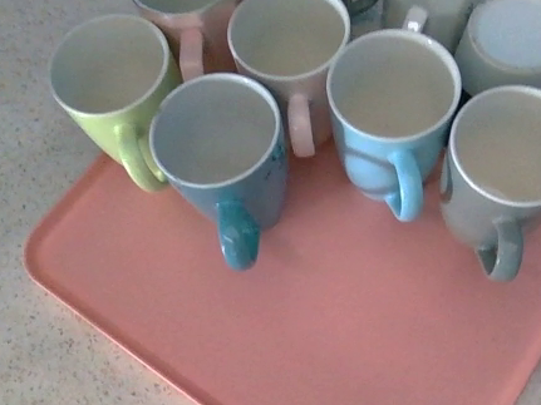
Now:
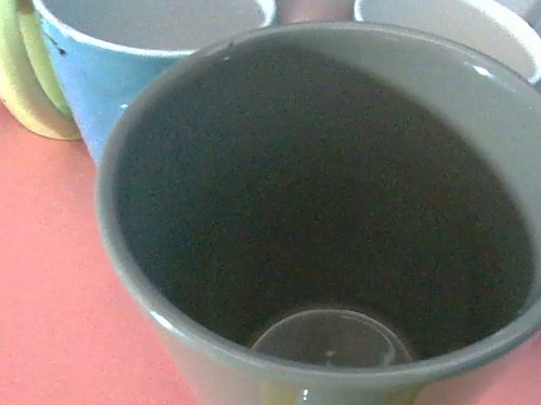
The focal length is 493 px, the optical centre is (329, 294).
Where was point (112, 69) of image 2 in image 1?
[208, 195]
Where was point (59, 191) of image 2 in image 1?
[181, 220]
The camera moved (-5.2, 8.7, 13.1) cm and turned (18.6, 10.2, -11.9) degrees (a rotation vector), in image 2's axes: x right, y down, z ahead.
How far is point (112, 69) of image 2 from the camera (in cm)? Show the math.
Same point in image 1: (208, 195)
Lens distortion: small
With the camera's turn undone = (208, 195) rotated by (-18.6, -10.2, 11.9) degrees = (121, 322)
Disparity in y = 322 - 69 = 253 px
Pixels from centre = 322 - 294 = 28 px
Depth = (focal length * move down - pixels from centre * move ahead) / disparity = (493 * 8.7 - 28 * 13.1) / 253 = (4289.1 - 366.8) / 253 = 3922.3 / 253 = 15.5 cm
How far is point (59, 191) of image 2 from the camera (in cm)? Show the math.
Same point in image 1: (181, 220)
Lens distortion: small
With the camera's turn undone = (181, 220) rotated by (-18.6, -10.2, 11.9) degrees = (83, 340)
Disparity in y = 340 - 191 = 149 px
Pixels from centre = 340 - 294 = 46 px
Depth = (focal length * move down - pixels from centre * move ahead) / disparity = (493 * 8.7 - 46 * 13.1) / 149 = (4289.1 - 602.6) / 149 = 3686.5 / 149 = 24.7 cm
